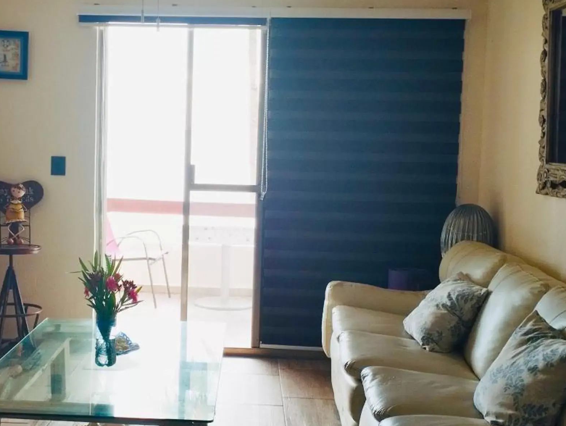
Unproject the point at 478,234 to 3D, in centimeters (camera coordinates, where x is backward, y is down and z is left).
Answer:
(-460, 11, -107)

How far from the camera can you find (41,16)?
15.8ft

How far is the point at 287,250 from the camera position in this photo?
198 inches

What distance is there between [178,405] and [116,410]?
226mm

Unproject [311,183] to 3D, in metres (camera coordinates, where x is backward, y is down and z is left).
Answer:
(-4.99, -0.18, -0.17)

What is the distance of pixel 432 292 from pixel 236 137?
1730 mm

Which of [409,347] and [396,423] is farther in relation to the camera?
[409,347]

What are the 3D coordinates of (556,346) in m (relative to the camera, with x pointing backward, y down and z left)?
(-2.67, 0.42, -0.86)

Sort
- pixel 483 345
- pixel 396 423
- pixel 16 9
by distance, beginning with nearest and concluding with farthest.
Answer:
1. pixel 396 423
2. pixel 483 345
3. pixel 16 9

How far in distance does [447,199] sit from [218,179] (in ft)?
4.61

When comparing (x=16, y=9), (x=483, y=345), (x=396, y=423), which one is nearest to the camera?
(x=396, y=423)

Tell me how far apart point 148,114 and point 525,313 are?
2982mm

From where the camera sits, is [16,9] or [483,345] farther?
[16,9]

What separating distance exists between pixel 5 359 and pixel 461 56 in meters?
3.17

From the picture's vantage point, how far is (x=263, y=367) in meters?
4.87

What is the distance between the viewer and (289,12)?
4878 millimetres

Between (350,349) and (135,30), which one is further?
(135,30)

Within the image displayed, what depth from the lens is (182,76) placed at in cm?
502

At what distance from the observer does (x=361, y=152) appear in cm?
497

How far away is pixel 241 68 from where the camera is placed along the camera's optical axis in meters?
5.03

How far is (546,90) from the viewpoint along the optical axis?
3855 mm

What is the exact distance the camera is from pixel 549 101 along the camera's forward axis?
3.82m

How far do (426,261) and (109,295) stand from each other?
2281mm
